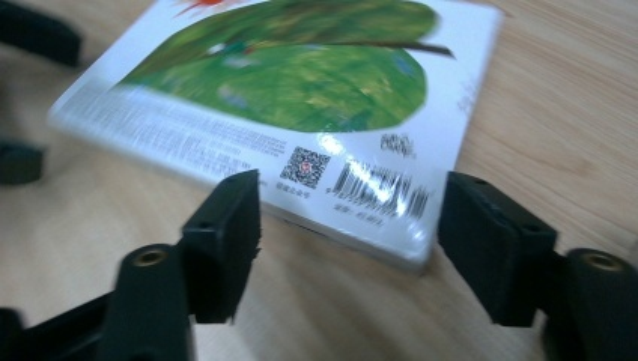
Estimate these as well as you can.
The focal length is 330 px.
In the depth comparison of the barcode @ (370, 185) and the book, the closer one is the barcode.
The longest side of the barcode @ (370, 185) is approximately 3cm.
